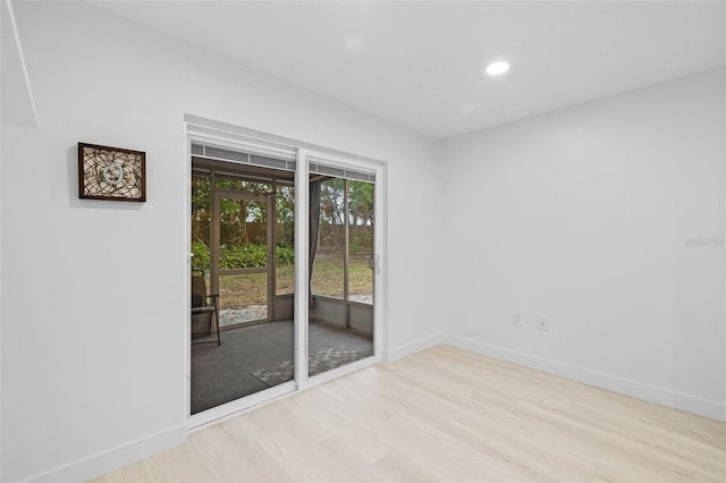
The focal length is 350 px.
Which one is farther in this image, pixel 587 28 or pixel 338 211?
pixel 338 211

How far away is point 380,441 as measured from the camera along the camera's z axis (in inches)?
86.5

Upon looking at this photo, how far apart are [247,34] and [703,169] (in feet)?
10.9

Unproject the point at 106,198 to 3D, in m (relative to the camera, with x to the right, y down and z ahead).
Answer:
(-1.39, -0.23, 1.88)

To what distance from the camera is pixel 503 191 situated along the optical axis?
145 inches

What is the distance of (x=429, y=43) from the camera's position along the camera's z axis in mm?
2207

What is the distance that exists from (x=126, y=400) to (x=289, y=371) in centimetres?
120

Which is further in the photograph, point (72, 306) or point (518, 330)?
point (518, 330)

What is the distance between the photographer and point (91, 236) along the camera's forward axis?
186 cm

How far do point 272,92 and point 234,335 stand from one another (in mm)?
1850

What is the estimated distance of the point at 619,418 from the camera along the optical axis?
248cm

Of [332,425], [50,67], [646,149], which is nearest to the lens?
[50,67]

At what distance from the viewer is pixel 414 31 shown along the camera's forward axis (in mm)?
2082

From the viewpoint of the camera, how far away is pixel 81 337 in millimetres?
1826

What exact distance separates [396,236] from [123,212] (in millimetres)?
2414

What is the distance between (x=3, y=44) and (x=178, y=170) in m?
1.34

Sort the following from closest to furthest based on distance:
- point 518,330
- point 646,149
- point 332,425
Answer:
point 332,425, point 646,149, point 518,330

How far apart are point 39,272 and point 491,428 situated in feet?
9.18

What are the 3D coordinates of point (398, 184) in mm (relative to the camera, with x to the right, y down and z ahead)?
(380, -609, 3680)

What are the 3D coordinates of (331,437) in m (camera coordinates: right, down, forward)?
(-0.20, 1.27, 2.24)

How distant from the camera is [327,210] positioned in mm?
3172

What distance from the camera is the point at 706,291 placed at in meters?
2.54

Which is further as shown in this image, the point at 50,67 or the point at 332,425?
the point at 332,425
